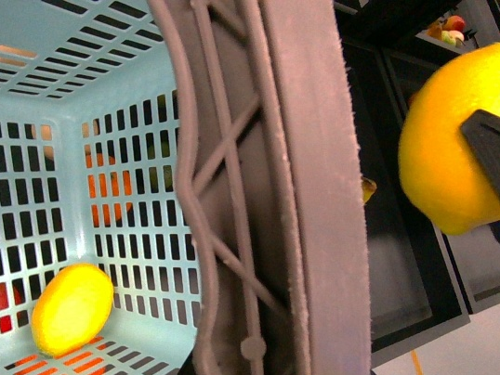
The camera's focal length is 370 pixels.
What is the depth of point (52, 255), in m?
0.307
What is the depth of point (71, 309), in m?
0.292
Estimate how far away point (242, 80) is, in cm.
6.9
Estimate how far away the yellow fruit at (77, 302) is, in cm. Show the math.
Physical size ≈ 7.7 cm
Endpoints: (39, 349), (103, 272)
Size in pixels = √((103 - 39)² + (349 - 272)²) = 100 px
Distance = focal length × physical size / size in pixels = 370 × 7.7 / 100 = 28.5 cm
